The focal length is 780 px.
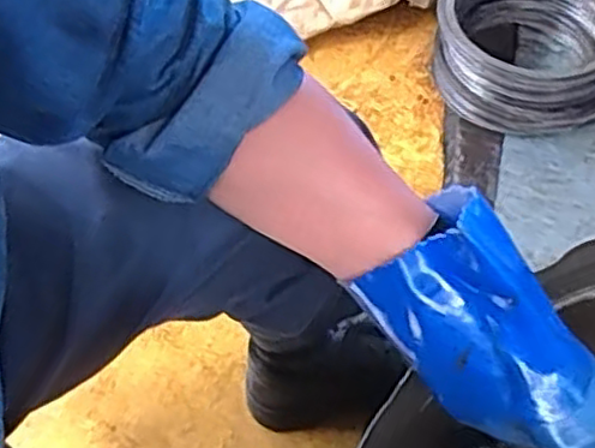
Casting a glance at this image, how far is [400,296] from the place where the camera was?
16.13 inches

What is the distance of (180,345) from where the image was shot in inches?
36.01

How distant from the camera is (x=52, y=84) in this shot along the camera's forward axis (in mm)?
326

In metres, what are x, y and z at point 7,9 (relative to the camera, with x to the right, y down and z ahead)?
(-0.108, -0.080, 0.291)

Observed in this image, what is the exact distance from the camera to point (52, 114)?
0.339 metres

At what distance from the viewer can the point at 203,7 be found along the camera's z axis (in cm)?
36.9

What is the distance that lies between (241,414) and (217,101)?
562 millimetres

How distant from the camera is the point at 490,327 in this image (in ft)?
1.269

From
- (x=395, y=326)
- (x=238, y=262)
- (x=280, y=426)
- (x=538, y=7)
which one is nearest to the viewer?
(x=395, y=326)

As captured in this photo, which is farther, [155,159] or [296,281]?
[296,281]

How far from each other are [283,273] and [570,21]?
27.98 inches

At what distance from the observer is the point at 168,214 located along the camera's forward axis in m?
0.460

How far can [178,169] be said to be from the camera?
0.399m

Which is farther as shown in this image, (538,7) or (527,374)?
(538,7)

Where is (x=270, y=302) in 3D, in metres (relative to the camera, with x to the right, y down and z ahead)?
(-0.019, 0.055, 0.545)

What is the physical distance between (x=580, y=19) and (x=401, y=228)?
752 millimetres

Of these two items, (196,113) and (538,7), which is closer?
(196,113)

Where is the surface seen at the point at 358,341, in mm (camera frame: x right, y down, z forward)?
(61, 118, 779)

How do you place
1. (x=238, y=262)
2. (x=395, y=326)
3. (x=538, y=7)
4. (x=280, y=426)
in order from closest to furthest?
(x=395, y=326) < (x=238, y=262) < (x=280, y=426) < (x=538, y=7)

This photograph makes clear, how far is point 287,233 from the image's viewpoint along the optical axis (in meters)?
0.422

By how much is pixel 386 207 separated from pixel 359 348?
0.395m

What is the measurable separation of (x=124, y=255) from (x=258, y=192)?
116mm

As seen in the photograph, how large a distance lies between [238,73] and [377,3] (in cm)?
76.3
